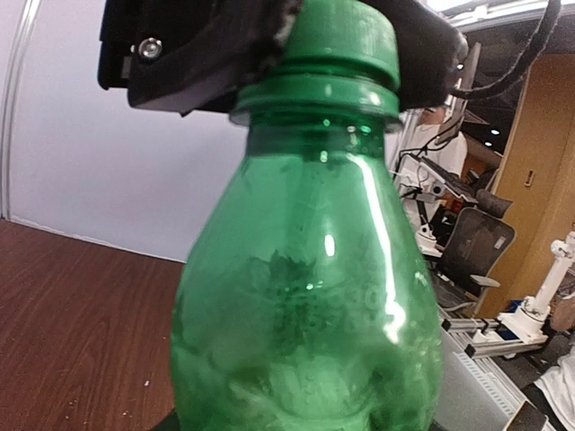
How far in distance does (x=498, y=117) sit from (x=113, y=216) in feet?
14.002

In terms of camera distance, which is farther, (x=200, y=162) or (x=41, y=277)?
(x=200, y=162)

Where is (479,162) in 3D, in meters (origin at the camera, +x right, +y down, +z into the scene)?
(2.393, -0.817, 3.381)

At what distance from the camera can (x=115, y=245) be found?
0.645 m

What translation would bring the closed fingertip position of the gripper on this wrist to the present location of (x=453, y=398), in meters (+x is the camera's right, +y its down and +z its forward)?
(0.303, 0.281, 0.370)

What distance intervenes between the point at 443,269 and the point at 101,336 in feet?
7.418

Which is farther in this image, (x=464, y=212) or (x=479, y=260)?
(x=464, y=212)

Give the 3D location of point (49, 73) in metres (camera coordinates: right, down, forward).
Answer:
(-0.593, -0.367, 0.500)

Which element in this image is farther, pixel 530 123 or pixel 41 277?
pixel 530 123

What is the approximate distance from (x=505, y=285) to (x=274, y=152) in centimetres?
279.2

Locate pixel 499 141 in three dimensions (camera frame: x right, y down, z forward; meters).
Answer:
(2.608, -1.064, 3.151)

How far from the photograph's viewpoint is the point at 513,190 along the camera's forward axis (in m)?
2.261

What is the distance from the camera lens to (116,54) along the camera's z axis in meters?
0.084

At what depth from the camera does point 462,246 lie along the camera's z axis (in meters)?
2.033

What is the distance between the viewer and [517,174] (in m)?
2.252

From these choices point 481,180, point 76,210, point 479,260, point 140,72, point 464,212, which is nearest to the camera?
point 140,72

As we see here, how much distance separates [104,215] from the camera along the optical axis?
0.643 meters

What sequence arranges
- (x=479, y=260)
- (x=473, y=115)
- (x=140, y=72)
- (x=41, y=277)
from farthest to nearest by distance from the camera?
1. (x=473, y=115)
2. (x=479, y=260)
3. (x=41, y=277)
4. (x=140, y=72)

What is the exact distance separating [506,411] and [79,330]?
2.638ft

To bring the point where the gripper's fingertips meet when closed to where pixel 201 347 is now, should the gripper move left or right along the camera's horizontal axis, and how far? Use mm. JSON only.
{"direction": "left", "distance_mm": 20}

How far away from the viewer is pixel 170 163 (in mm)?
640

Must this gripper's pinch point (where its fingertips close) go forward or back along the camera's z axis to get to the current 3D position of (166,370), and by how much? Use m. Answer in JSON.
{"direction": "forward", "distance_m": 0.284}

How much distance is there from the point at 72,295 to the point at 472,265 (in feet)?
7.233

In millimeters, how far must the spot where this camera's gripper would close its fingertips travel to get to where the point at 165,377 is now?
366

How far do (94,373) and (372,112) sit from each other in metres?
0.449

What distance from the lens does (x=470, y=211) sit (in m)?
2.064

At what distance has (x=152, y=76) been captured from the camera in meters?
0.063
